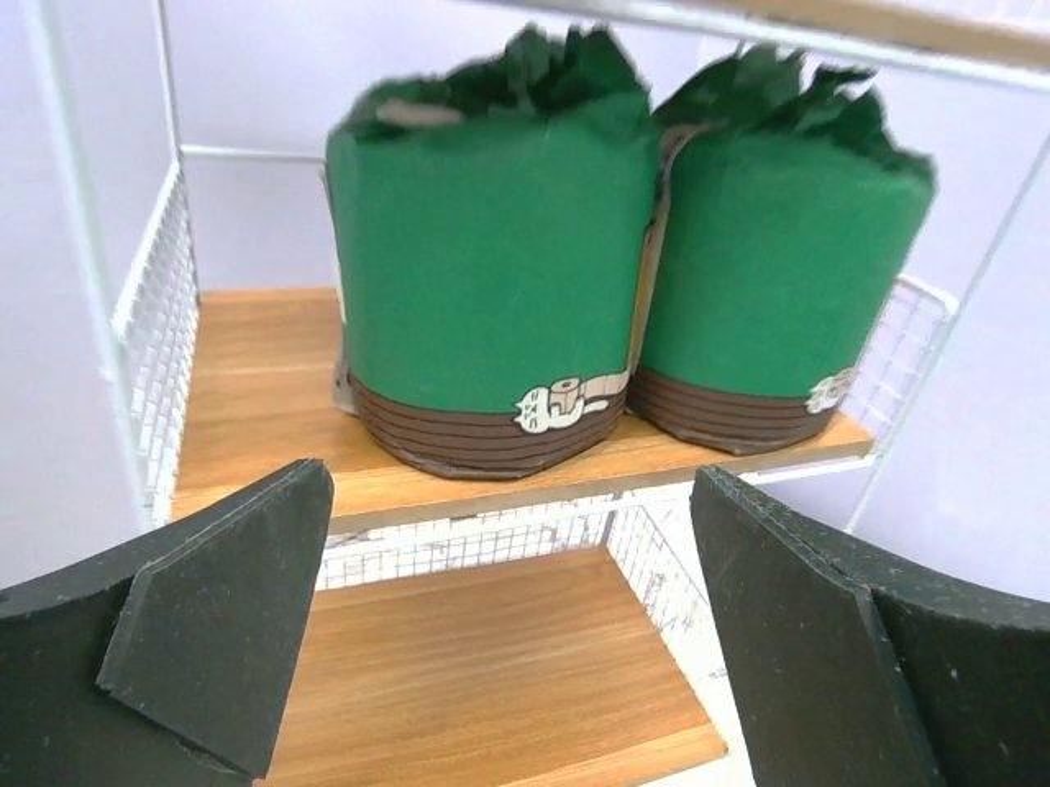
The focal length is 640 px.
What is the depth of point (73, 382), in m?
0.154
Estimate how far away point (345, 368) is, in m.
0.257
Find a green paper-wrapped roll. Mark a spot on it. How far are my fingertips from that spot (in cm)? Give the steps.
Where the fingertips would meet: pixel (501, 482), depth: about 14.9 cm
Green paper-wrapped roll: pixel (489, 187), depth: about 17.4 cm
Ahead = object depth - fingertip depth = 17.4 - 14.9 = 2.5 cm
Right of the fingertips: about -0.4 cm
Down from the fingertips: about -7.7 cm
Straight-line distance = sqrt(ahead^2 + right^2 + down^2) = sqrt(2.5^2 + (-0.4)^2 + (-7.7)^2) = 8.1 cm
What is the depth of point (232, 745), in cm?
10.3
